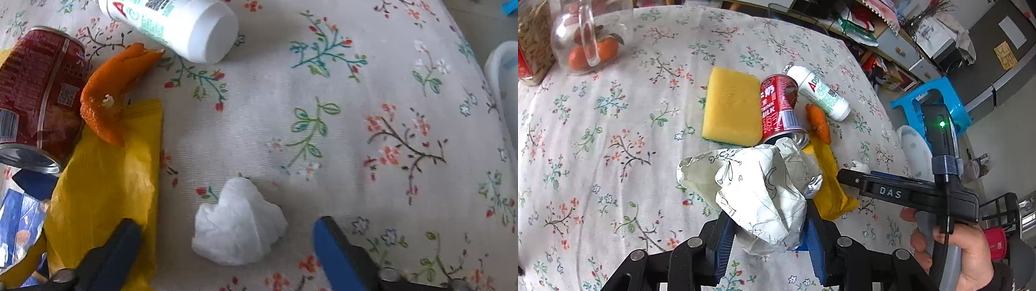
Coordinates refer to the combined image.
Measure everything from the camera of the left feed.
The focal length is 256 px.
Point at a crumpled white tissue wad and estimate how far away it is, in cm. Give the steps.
Location: (239, 222)
Edges: (208, 203), (266, 255)
Size in the image = sqrt((266 - 208)^2 + (255 - 203)^2) = 78 px
Real size: about 3.3 cm
Depth = focal length * real size / size in the image = 256 * 3.3 / 78 = 10.8 cm
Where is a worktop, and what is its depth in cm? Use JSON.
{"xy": [354, 75], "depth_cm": 11.6}
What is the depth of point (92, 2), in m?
0.159
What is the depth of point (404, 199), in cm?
9.7
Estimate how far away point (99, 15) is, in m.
0.153
